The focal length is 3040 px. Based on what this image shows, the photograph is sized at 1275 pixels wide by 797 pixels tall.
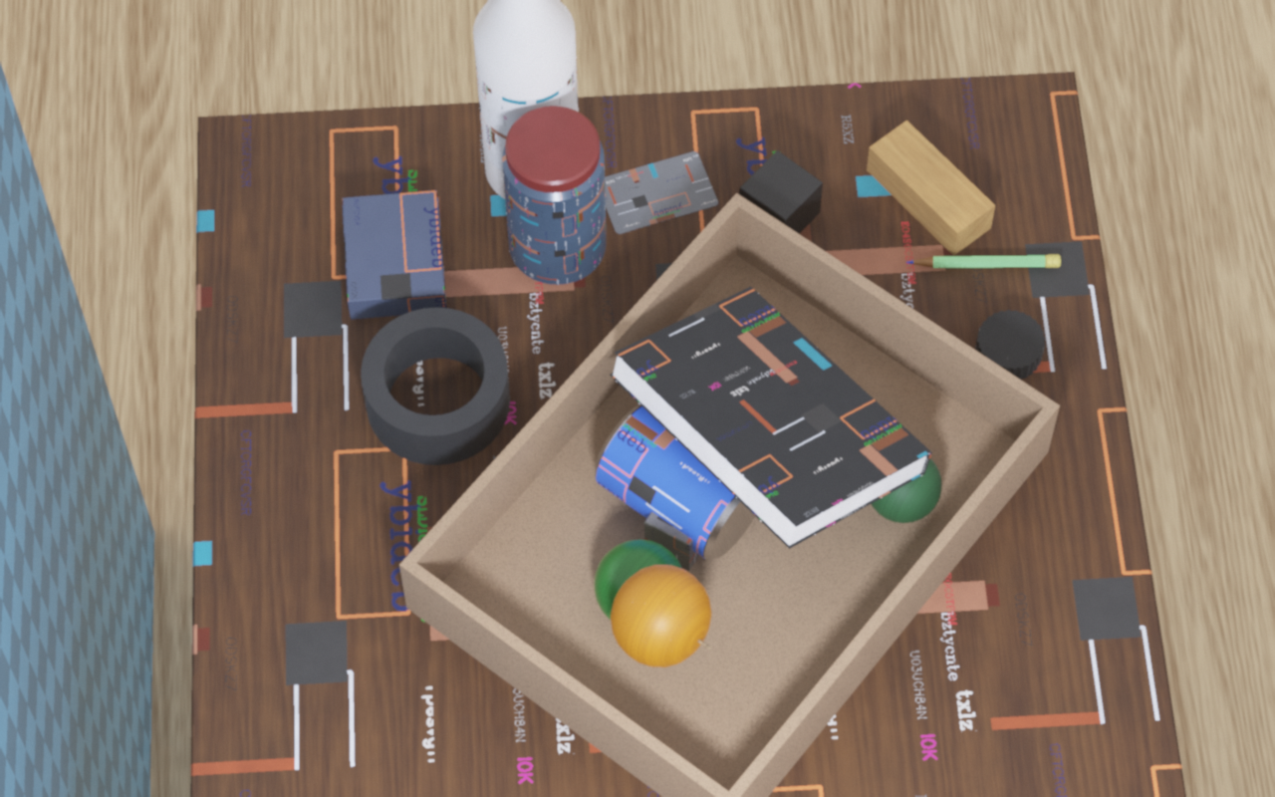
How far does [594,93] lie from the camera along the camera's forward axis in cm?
339.9

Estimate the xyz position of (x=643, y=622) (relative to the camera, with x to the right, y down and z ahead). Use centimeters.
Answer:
(0.5, 15.6, 212.1)

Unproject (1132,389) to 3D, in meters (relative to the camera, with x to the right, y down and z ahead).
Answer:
(0.523, -0.010, 3.219)

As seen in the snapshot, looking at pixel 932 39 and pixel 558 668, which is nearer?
pixel 558 668

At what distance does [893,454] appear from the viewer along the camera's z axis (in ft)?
7.239

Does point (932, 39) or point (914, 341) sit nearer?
point (914, 341)

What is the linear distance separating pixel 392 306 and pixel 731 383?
11.58 inches

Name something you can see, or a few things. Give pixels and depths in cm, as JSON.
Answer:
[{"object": "pencil", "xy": [989, 261], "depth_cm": 238.1}]

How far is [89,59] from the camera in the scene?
3423 millimetres

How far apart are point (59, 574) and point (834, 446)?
0.720 m

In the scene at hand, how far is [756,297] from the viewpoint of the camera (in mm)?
2299

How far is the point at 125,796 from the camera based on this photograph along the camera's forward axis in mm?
2840

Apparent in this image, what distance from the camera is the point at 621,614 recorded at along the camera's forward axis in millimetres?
2133

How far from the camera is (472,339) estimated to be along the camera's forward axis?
2.305 meters

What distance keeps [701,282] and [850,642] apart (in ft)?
1.034

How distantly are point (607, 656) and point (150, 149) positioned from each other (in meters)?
1.331

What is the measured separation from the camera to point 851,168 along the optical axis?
2434 millimetres
